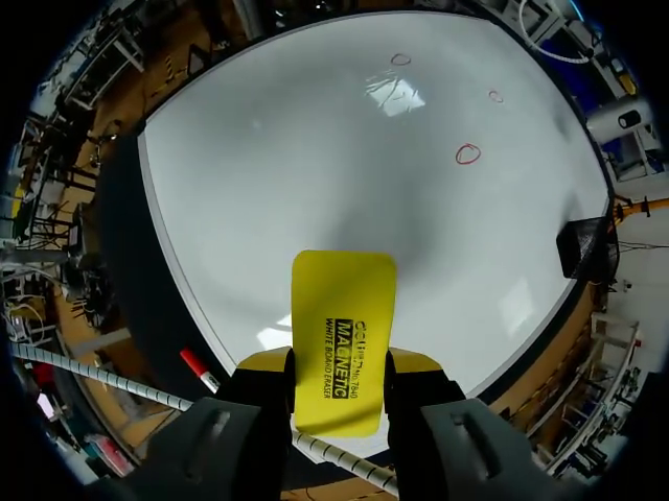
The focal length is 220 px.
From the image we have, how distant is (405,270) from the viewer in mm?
202

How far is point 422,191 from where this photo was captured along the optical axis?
0.202 m

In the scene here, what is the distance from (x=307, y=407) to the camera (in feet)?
0.323

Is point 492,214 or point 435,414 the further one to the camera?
point 492,214

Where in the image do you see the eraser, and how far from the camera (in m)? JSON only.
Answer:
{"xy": [343, 333], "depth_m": 0.100}

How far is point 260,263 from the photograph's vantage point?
199 mm

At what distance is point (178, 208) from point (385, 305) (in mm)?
240

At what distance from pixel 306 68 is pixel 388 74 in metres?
0.103

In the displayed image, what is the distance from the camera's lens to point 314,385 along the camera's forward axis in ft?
0.324

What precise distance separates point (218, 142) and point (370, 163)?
172 mm

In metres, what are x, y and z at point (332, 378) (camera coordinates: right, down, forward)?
(-0.003, 0.062, 0.099)

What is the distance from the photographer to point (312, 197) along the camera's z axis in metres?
0.201

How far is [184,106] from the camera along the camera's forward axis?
0.654ft

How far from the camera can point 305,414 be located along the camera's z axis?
0.322 feet

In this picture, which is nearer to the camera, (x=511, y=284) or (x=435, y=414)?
(x=435, y=414)

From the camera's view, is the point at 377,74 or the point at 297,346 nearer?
the point at 297,346

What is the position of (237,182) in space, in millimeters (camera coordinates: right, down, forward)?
(-104, -75, 199)

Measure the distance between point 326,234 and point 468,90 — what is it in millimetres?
290
